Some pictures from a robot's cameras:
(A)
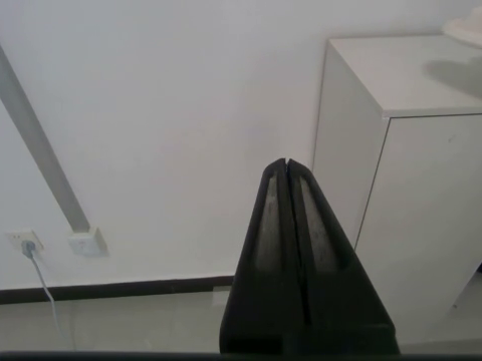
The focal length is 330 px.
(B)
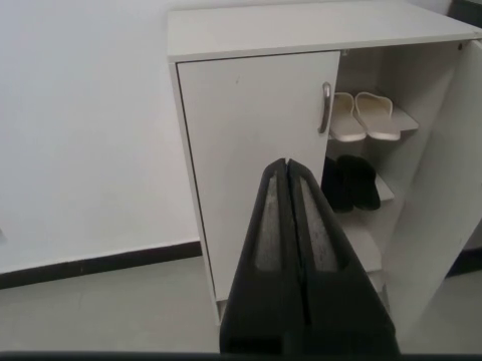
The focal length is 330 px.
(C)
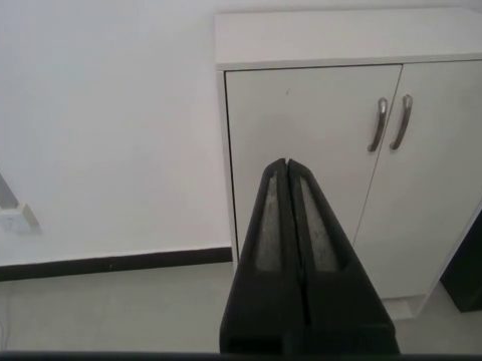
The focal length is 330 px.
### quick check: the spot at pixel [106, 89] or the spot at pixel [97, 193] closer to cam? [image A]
the spot at pixel [106, 89]

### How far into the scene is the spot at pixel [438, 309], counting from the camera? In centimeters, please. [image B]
about 90.3 cm

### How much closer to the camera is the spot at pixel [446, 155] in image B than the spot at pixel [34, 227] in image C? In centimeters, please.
30.0 cm

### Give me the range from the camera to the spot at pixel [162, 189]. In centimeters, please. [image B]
about 87.2 cm

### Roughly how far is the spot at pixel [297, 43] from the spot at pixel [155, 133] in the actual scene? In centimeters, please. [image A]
about 30.4 cm

